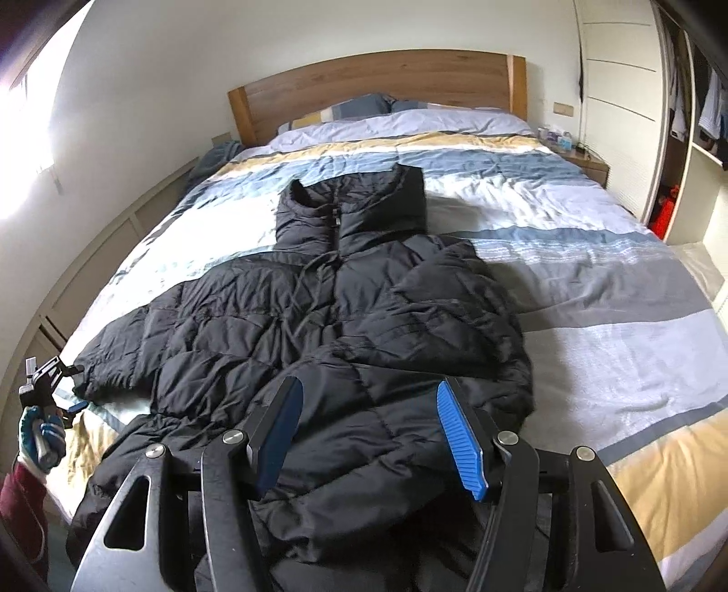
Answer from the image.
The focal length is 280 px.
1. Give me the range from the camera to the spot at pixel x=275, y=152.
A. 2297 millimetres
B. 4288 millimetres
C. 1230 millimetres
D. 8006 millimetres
C
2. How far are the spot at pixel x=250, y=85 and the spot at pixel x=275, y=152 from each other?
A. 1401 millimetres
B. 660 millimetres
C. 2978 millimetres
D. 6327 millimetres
B
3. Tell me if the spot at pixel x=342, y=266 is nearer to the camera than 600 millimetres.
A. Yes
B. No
A
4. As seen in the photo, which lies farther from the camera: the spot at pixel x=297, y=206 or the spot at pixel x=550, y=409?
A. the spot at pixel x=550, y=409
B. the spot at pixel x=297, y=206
B
